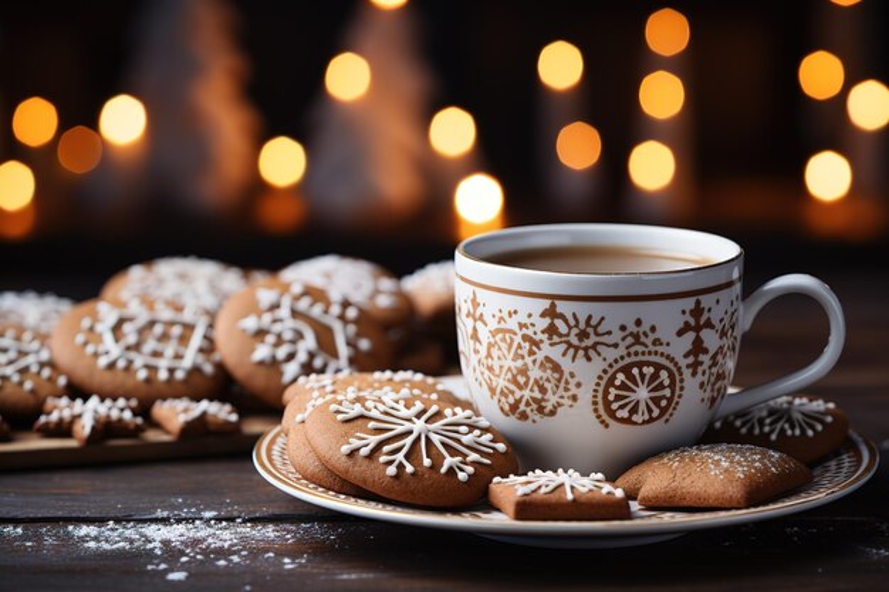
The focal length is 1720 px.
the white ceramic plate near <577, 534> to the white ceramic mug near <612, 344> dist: 6.6 cm.
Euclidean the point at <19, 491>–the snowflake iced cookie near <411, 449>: 16.4 cm.
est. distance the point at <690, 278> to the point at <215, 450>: 20.7 cm.
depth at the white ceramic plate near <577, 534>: 50.2 cm.
